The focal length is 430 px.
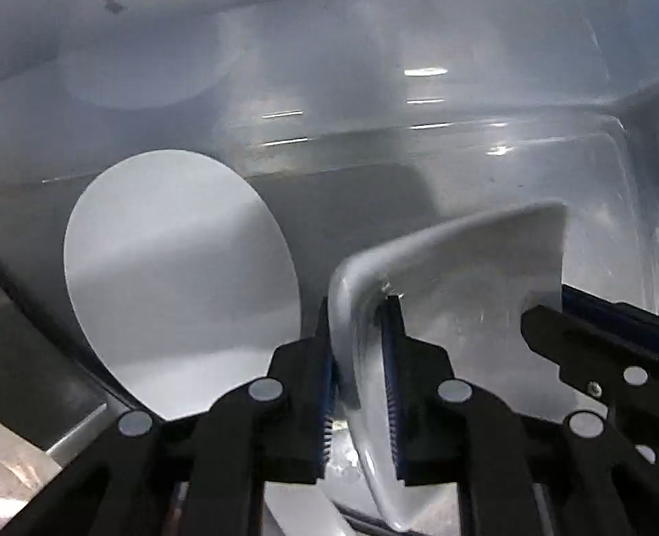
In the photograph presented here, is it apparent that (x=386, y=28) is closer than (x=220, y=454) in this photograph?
No

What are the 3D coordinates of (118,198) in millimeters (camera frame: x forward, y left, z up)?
(131, 72, 21)

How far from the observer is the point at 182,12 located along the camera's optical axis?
0.432 ft

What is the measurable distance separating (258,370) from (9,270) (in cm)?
10.2

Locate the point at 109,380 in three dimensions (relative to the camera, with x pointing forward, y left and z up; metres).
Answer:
(0.139, 0.081, -0.044)

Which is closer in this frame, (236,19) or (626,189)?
(236,19)

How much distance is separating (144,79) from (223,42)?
3.2 centimetres

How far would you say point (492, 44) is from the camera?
0.548 ft

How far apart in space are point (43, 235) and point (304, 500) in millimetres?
143

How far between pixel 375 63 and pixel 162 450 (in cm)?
15.0

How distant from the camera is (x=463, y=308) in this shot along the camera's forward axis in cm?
15.3

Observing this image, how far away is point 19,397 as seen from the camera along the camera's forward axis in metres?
0.128

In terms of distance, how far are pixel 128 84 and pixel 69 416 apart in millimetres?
126

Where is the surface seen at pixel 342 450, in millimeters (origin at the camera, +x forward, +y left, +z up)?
(163, -4, -75)

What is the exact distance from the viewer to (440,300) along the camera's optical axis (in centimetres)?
15.0

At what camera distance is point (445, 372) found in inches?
3.63

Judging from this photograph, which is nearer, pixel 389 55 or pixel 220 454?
pixel 220 454

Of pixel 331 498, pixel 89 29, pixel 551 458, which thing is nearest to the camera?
pixel 551 458

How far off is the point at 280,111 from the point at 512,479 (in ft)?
0.448

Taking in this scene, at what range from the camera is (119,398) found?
0.140m

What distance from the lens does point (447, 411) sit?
0.255 ft

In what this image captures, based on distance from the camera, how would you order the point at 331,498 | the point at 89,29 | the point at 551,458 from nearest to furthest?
the point at 551,458 < the point at 89,29 < the point at 331,498

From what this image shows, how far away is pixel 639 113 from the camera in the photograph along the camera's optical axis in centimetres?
18.9
